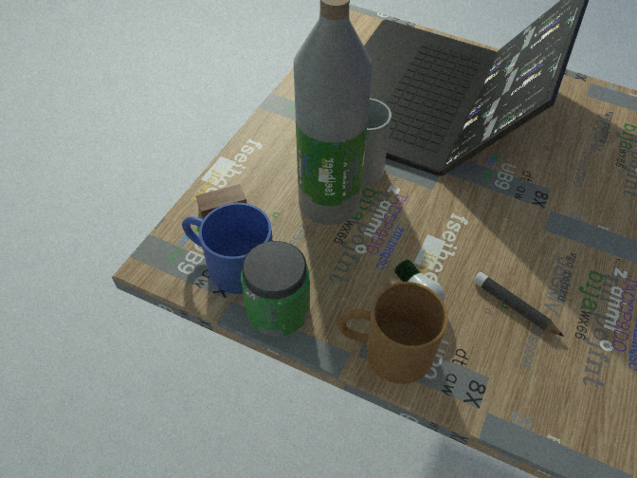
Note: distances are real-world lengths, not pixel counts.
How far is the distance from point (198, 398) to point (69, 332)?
0.41 metres

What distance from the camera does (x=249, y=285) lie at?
0.63 metres

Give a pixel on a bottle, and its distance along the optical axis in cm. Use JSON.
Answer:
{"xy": [331, 116], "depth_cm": 64.8}

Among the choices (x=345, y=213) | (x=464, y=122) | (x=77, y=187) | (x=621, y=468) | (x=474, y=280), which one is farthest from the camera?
(x=77, y=187)

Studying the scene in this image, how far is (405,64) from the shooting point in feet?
3.29

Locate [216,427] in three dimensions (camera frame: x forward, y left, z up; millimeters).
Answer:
(1425, 246, -456)

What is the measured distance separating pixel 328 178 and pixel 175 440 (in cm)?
94.4

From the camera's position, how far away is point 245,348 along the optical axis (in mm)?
1551

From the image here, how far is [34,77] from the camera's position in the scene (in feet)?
7.29

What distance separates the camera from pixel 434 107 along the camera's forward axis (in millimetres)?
935

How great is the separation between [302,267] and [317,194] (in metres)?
0.15

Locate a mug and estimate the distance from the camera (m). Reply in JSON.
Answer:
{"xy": [404, 324], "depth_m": 0.704}

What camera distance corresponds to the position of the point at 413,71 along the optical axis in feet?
3.25

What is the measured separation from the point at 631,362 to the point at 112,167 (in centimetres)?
169.3

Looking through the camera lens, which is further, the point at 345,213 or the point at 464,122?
the point at 464,122

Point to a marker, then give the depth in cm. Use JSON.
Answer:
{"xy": [517, 303], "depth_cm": 70.8}

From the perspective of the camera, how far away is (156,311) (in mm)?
1620

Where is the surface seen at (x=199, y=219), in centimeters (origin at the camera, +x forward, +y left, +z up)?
(71.9, 14.5, 2.4)

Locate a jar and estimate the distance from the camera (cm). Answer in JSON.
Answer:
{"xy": [276, 287], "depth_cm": 62.5}

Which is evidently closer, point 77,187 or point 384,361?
point 384,361

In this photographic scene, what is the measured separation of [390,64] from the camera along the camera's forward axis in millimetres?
1003
